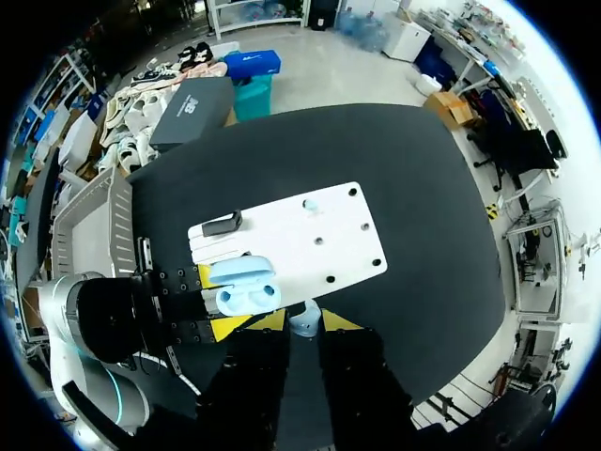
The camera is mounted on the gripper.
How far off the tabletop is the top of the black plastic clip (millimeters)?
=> 38 mm
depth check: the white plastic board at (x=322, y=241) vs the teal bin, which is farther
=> the teal bin
